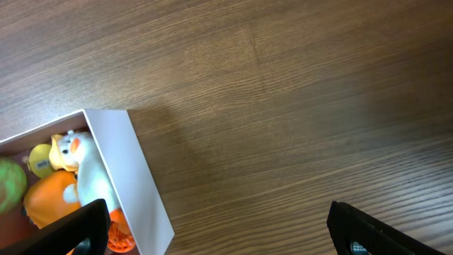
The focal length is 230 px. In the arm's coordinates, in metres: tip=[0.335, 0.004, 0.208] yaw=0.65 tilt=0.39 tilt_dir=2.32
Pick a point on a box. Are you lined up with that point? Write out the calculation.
Box: pixel (107, 122)
Where the gripper would land: (231, 145)
Offset right in the image: about -0.143 m
Offset up in the image: about 0.031 m
Image right, in the arm's axes = (cos(yaw), sin(yaw)) = (cos(0.65), sin(0.65)) = (0.796, 0.605)
Image up, in the arm's axes = (-sin(yaw), cos(yaw)) = (-0.605, 0.796)
Move = offset right * image right + offset up * image up = -0.143 * (0.796, 0.605) + 0.031 * (-0.605, 0.796) = (-0.133, -0.062) m
Target = tip + move = (0.335, 0.004) + (-0.133, -0.062) = (0.202, -0.058) m
Length of the move = sqrt((-0.133)^2 + (-0.062)^2) = 0.147 m
Lined up (within 0.02 m)? 0.147 >= 0.02, so no
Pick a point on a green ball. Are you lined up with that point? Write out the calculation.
Green ball: pixel (13, 178)
Where the gripper would land: (231, 145)
Offset right in the image: about -0.251 m
Offset up in the image: about -0.034 m
Image right, in the arm's axes = (cos(yaw), sin(yaw)) = (cos(0.65), sin(0.65)) = (0.796, 0.605)
Image up, in the arm's axes = (-sin(yaw), cos(yaw)) = (-0.605, 0.796)
Move = offset right * image right + offset up * image up = -0.251 * (0.796, 0.605) + (-0.034) * (-0.605, 0.796) = (-0.179, -0.179) m
Target = tip + move = (0.335, 0.004) + (-0.179, -0.179) = (0.156, -0.175) m
Length of the move = sqrt((-0.179)^2 + (-0.179)^2) = 0.253 m
Lined up (within 0.02 m)? 0.253 >= 0.02, so no
